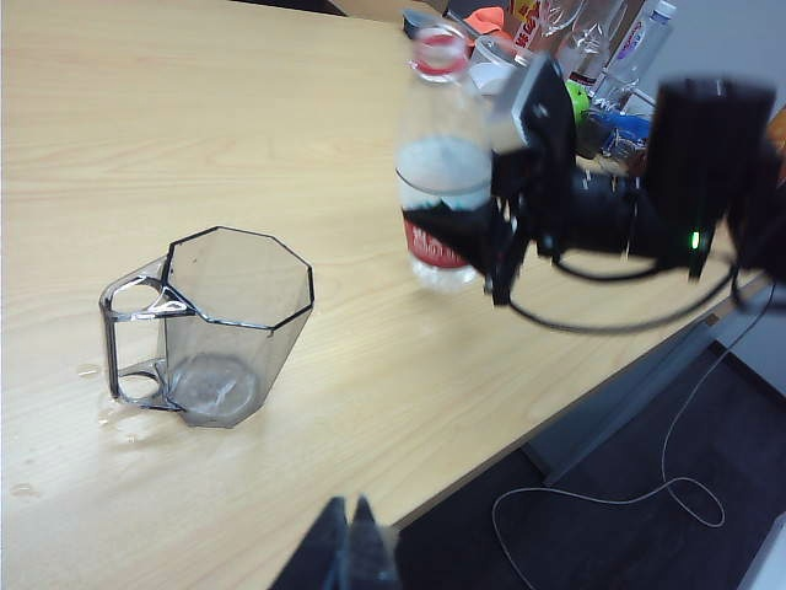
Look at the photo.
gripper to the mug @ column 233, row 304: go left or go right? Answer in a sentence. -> Measured against the claw, the mug @ column 233, row 304 lies left.
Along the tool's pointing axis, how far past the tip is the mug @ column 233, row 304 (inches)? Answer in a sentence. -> Depth-wise, along the approach, the mug @ column 233, row 304 lies in front of the fingers by 9in.
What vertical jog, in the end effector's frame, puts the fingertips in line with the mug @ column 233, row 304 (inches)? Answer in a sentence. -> The up/down move of the end effector in its own frame that lines it up with the mug @ column 233, row 304 is 4in down.
